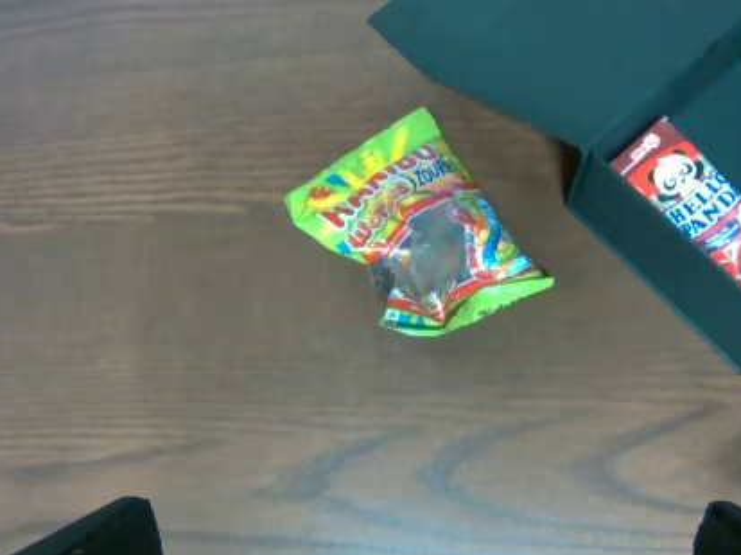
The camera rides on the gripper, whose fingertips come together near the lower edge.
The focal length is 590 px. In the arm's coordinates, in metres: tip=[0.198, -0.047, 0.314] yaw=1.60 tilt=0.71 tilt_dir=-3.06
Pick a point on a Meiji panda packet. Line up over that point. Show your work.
Meiji panda packet: pixel (661, 164)
Spot straight below the gripper: (438, 489)
Error right in the picture ≈ 0.153 m
Error up in the picture ≈ 0.217 m
Picture right, in the arm's axes = (cos(yaw), sin(yaw)) = (cos(1.60), sin(1.60)) = (-0.029, 1.000)
Picture up, in the arm's axes = (-sin(yaw), cos(yaw)) = (-1.000, -0.029)
Move = error right · picture right + error up · picture up = 0.153 · (-0.029, 1.000) + 0.217 · (-1.000, -0.029) = (-0.221, 0.147) m
New position = tip + move = (0.198, -0.047) + (-0.221, 0.147) = (-0.023, 0.100) m
Length of the move = √((-0.221)² + 0.147²) = 0.265 m
Lined up before the move (within 0.02 m)? 0.265 ≥ 0.02, so no
